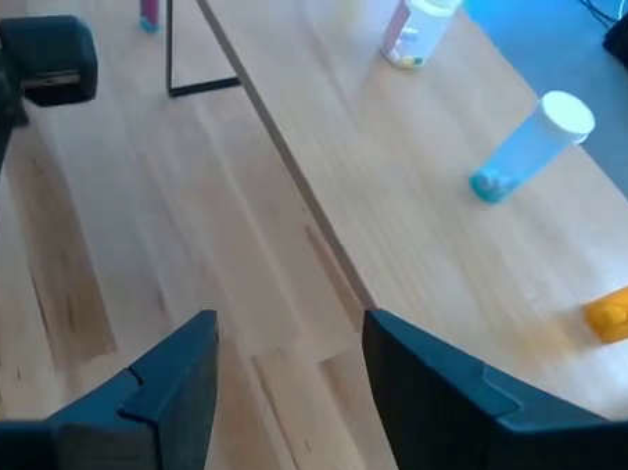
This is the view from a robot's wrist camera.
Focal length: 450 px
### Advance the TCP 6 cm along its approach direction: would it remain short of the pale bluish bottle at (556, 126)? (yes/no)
Yes.

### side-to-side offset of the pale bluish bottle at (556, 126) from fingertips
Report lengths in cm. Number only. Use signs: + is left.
-12.7

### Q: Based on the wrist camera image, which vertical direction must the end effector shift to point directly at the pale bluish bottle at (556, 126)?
up

